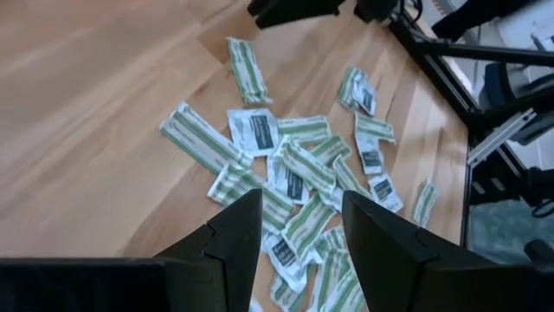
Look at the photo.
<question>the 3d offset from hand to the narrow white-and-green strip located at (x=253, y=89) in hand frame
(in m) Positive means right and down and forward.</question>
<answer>(-0.039, -0.021, 0.221)</answer>
